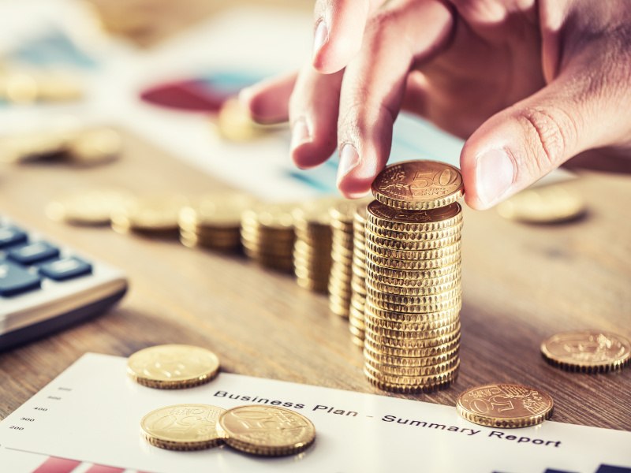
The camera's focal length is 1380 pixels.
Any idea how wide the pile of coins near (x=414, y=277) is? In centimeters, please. 2.3 centimeters
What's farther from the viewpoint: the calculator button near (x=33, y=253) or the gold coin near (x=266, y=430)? the calculator button
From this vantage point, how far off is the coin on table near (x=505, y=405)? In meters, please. 0.340 meters
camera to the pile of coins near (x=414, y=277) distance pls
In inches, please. 13.4 inches
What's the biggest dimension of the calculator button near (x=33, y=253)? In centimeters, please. 1.5 centimeters
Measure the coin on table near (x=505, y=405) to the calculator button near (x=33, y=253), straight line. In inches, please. 6.0 inches
